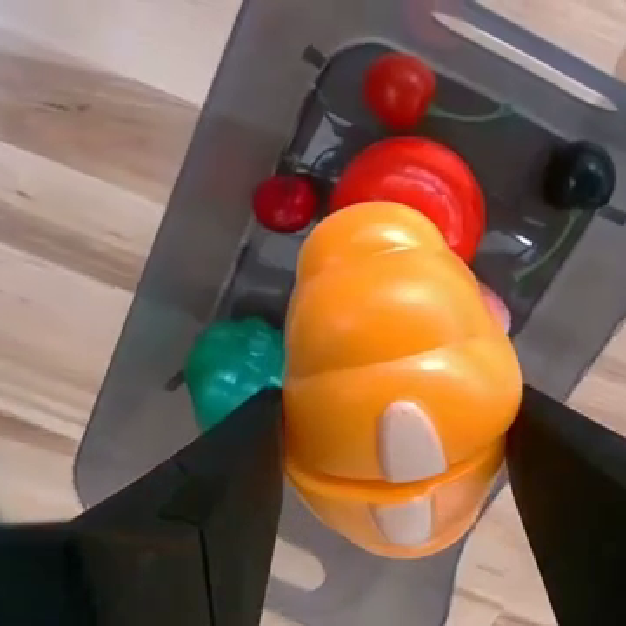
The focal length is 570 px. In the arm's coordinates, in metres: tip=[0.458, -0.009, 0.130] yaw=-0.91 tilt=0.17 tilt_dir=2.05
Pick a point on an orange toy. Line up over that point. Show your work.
Orange toy: at (404, 376)
Where the gripper would land: (404, 411)
Gap right in the image: about 0.001 m
Gap up in the image: about 0.016 m
Image right, in the arm's axes = (cos(yaw), sin(yaw)) = (cos(-0.91), sin(-0.91)) = (0.614, -0.790)
Image up, in the arm's axes = (-sin(yaw), cos(yaw)) = (0.790, 0.614)
Move = gap right * image right + gap up * image up = 0.001 * (0.614, -0.790) + 0.016 * (0.790, 0.614) = (0.013, 0.009) m
Goal = tip + move = (0.458, -0.009) + (0.013, 0.009) = (0.471, 0.000) m
Distance to move = sqrt(0.013^2 + 0.009^2) = 0.016 m
Already lined up (within 0.02 m)? 0.016 < 0.02, so yes
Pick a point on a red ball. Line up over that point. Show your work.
Red ball: at (286, 197)
Where the gripper would land: (404, 411)
Gap right in the image: about -0.053 m
Gap up in the image: about 0.026 m
Image right, in the arm's axes = (cos(yaw), sin(yaw)) = (cos(-0.91), sin(-0.91)) = (0.614, -0.790)
Image up, in the arm's axes = (-sin(yaw), cos(yaw)) = (0.790, 0.614)
Move = gap right * image right + gap up * image up = -0.053 * (0.614, -0.790) + 0.026 * (0.790, 0.614) = (-0.012, 0.058) m
Goal = tip + move = (0.458, -0.009) + (-0.012, 0.058) = (0.446, 0.049) m
Distance to move = sqrt((-0.012)^2 + 0.058^2) = 0.059 m
Already lined up (within 0.02 m)? 0.059 >= 0.02, so no
